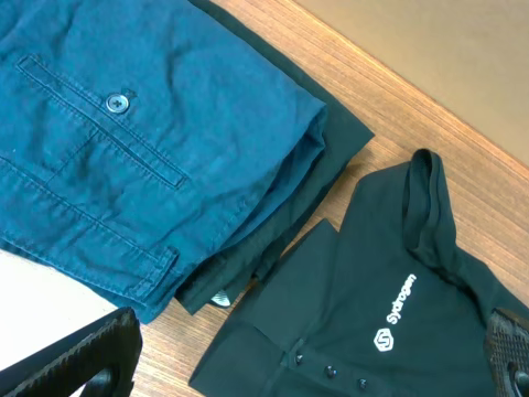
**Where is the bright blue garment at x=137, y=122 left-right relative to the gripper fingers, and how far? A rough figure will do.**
It comes to 14 cm to the left.

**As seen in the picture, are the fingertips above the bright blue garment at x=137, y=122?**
No.

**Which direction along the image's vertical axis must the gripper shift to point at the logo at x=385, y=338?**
Camera frame says down.

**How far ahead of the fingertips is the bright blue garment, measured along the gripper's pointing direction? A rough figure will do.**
Approximately 20 cm.

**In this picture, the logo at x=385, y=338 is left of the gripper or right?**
right

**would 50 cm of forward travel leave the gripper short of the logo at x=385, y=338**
no

